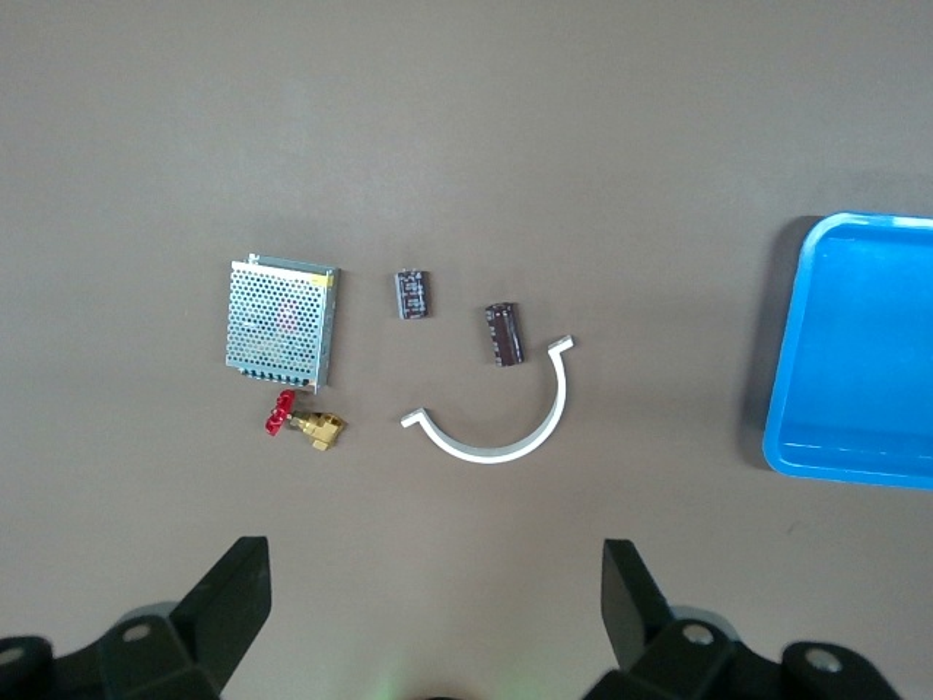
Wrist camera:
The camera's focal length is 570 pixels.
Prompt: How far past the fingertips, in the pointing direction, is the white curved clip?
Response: 17.2 inches

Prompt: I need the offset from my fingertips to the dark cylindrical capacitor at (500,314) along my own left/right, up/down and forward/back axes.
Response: right by 1.5 inches, up by 2.7 inches, forward by 16.3 inches

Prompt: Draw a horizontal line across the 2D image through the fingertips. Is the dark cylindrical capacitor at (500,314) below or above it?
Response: above

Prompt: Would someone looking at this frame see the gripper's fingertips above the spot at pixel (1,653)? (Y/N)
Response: Y

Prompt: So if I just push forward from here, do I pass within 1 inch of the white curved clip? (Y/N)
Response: N

